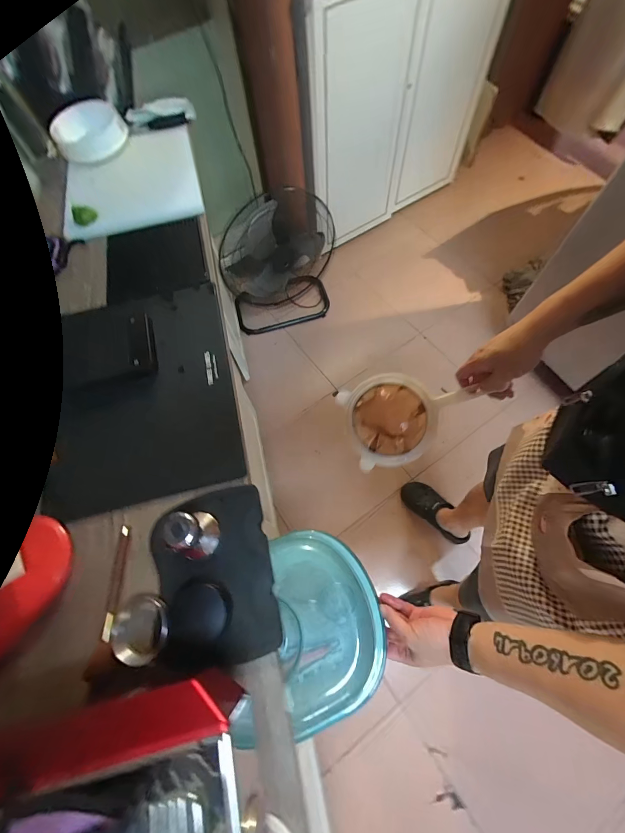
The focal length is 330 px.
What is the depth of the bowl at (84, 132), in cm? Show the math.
Edge pixels: (49, 132), (128, 132)
True size ~ 19.8 cm
Size in the image = 128 - 49 = 79 px
Distance from the camera = focal length * true size / size in the image = 330 * 19.8 / 79 = 82.7 cm
